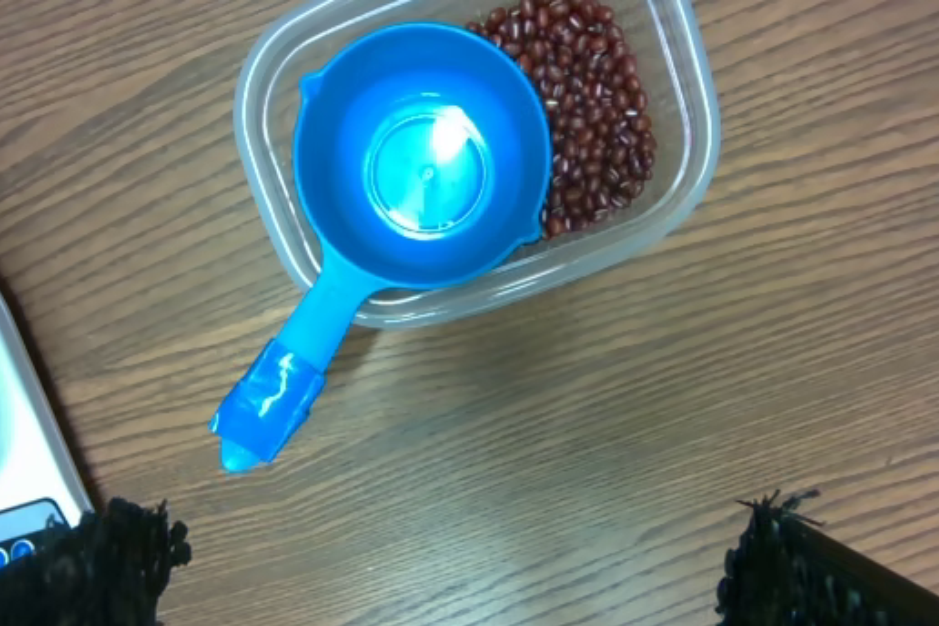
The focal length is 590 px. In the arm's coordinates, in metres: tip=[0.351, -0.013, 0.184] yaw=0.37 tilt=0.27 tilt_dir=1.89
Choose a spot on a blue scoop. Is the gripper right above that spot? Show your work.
Blue scoop: pixel (423, 139)
Going straight down, the gripper lands at: (453, 336)
Error right in the picture ~ -0.011 m
Error up in the picture ~ 0.084 m
Picture right, in the arm's axes = (cos(yaw), sin(yaw)) = (cos(0.37), sin(0.37)) = (0.932, 0.362)
Picture up, in the arm's axes = (-sin(yaw), cos(yaw)) = (-0.362, 0.932)
Move = error right * picture right + error up * picture up = -0.011 * (0.932, 0.362) + 0.084 * (-0.362, 0.932) = (-0.041, 0.074) m
Target = tip + move = (0.351, -0.013) + (-0.041, 0.074) = (0.310, 0.061) m
Length of the move = sqrt((-0.041)**2 + 0.074**2) = 0.085 m
Lined up (within 0.02 m)? 0.085 >= 0.02, so no
